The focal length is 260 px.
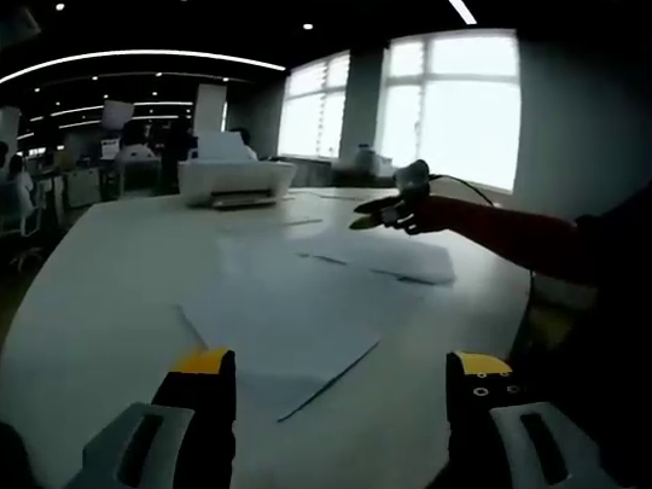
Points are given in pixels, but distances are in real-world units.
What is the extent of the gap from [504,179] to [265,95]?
4.86 metres

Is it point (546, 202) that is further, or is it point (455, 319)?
point (546, 202)

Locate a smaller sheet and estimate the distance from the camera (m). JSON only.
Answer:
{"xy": [399, 258], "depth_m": 0.493}

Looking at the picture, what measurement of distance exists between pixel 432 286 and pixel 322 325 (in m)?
0.21

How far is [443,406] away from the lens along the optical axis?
17.1 cm

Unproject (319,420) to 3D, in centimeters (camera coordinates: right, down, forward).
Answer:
(-0.6, 13.4, 16.0)

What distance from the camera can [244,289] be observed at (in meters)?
0.33

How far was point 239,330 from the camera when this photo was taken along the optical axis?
0.825 feet

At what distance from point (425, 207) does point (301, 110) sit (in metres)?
4.13

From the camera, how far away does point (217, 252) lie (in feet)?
1.42

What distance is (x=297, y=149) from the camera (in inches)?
161.71

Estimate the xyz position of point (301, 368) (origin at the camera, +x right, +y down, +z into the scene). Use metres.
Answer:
(-0.023, 0.113, 0.212)

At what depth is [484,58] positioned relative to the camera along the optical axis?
5.403 feet

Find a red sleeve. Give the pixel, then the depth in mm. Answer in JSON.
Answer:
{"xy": [507, 234], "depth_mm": 339}

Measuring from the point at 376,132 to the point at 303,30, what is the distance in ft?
6.93

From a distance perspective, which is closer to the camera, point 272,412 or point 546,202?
point 272,412

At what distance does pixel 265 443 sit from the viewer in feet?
0.44

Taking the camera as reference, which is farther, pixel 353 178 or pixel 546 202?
pixel 353 178

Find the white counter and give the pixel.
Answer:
(85, 309)

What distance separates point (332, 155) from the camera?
11.499 feet
